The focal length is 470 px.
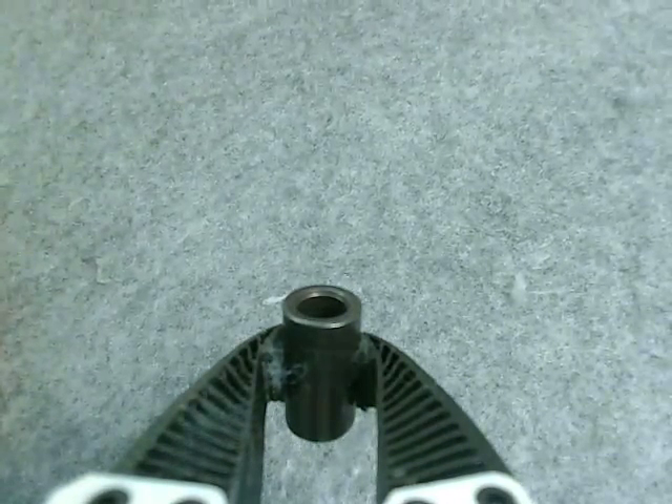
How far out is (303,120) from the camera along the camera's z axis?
26.5 cm

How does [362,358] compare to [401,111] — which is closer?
[362,358]

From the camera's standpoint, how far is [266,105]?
27.2cm

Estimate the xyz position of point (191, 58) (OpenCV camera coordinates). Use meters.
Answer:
(-0.097, -0.120, 0.293)

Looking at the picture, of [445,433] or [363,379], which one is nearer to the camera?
[445,433]

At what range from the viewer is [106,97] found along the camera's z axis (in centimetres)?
28.6

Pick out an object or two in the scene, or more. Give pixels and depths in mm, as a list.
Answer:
- sleeve (320, 362): 109 mm

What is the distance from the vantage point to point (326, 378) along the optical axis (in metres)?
0.11

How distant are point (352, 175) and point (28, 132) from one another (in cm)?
19.6

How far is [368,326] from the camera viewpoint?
21.4 centimetres

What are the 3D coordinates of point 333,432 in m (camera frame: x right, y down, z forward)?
(-0.004, 0.045, 0.119)

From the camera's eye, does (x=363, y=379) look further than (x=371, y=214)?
No

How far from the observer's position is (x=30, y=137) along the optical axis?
27.9cm

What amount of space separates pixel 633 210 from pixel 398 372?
177mm

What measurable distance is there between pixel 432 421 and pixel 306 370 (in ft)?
0.11

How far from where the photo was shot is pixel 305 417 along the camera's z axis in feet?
0.38

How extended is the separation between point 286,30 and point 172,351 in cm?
20.3

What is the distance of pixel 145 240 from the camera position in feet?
0.80
